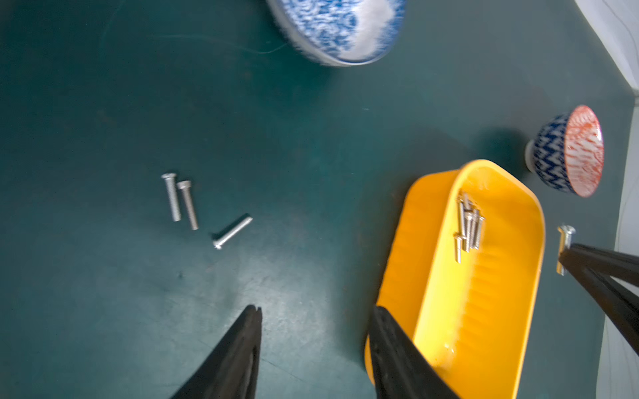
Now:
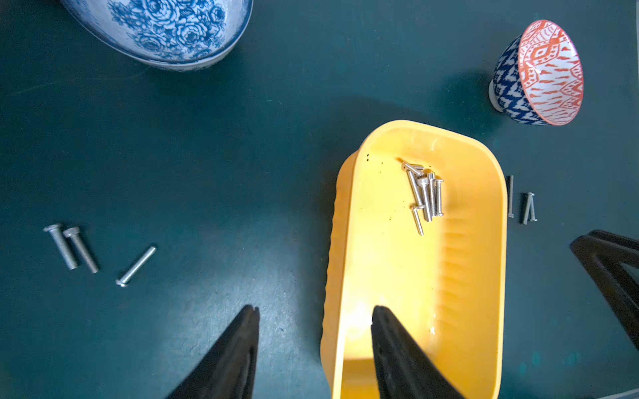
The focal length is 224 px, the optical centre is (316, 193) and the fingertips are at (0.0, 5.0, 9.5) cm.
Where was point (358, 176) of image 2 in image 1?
[454, 199]
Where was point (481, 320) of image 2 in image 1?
[502, 347]
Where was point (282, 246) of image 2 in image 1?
[351, 244]
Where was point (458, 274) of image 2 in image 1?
[483, 304]
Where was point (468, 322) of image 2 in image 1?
[487, 347]
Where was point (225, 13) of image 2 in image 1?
[358, 22]
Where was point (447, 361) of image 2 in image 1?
[461, 378]
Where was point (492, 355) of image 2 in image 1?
[510, 380]
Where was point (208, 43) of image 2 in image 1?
[337, 43]
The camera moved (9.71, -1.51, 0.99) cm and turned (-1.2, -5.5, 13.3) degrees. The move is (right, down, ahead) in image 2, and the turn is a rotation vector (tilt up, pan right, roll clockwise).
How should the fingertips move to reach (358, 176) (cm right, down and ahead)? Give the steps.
In image 1: (454, 199)
Lens distortion: small
Without the rotation = (454, 199) rotated by (1.2, 5.5, -13.3) degrees = (483, 158)
Disparity in x = 483 − 358 = 125 px
Pixels from centre = 483 − 316 = 167 px
Depth = (focal length × move right − pixels from centre × move ahead) ÷ disparity = (224 × 9.71 − 167 × 0.99) ÷ 125 = (2175.04 − 165.33) ÷ 125 = 2009.71 ÷ 125 = 16.1 cm
Right of the camera = (x − centre x) × depth ÷ focal length = (358 − 316) × 16.1 ÷ 224 = 3.0 cm
Down from the camera = (y − centre y) × depth ÷ focal length = (176 − 193) × 16.1 ÷ 224 = -1.2 cm
Offset = (right, down, depth) − fingertips = (3.0, -1.2, 16.1) − (0.0, 5.0, 9.5) = (3.0, -6.2, 6.6) cm
Would closing now pinch that exact spot? no
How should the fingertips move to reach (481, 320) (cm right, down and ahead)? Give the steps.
In image 1: (502, 347)
Lens distortion: small
Without the rotation = (502, 347) rotated by (1.2, 5.5, -13.3) degrees = (573, 302)
Disparity in x = 573 − 481 = 92 px
Pixels from centre = 573 − 316 = 257 px
Depth = (focal length × move right − pixels from centre × move ahead) ÷ disparity = (224 × 9.71 − 257 × 0.99) ÷ 92 = (2175.04 − 254.43) ÷ 92 = 1920.61 ÷ 92 = 20.9 cm
Right of the camera ≈ 15.4 cm
Down from the camera ≈ 11.1 cm
Offset = (right, down, depth) − fingertips = (15.4, 11.1, 20.9) − (0.0, 5.0, 9.5) = (15.4, 6.1, 11.4) cm
Would closing now pinch that exact spot? no
